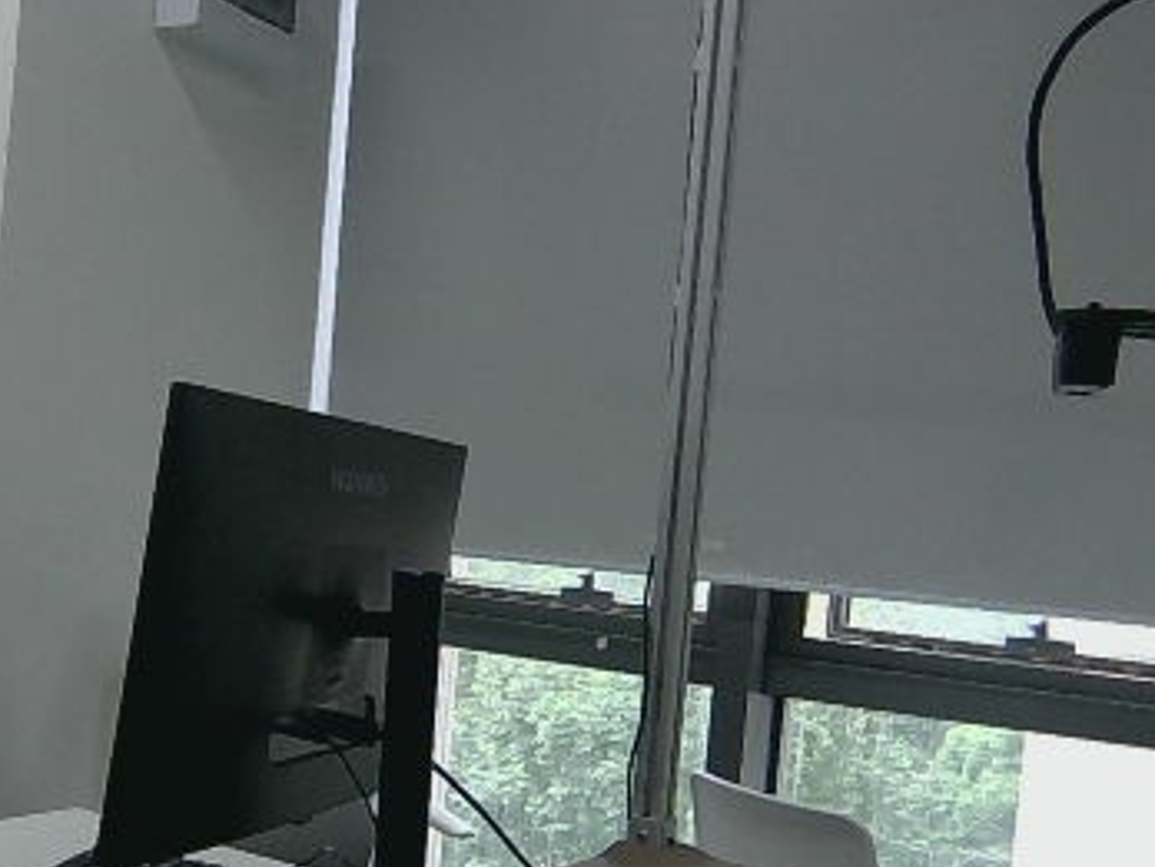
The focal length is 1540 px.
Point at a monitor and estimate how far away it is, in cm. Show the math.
Location: (280, 685)
Opposite edges: (265, 830), (333, 417)
Size in the image = √((333 − 265)² + (830 − 417)²) = 419 px
Actual size ≈ 31.4 cm
Distance from the camera = focal length × actual size ÷ size in the image = 1540 × 31.4 ÷ 419 = 115.4 cm
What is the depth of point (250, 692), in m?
1.096
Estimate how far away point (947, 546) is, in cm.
244.0
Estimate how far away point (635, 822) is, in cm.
135.1
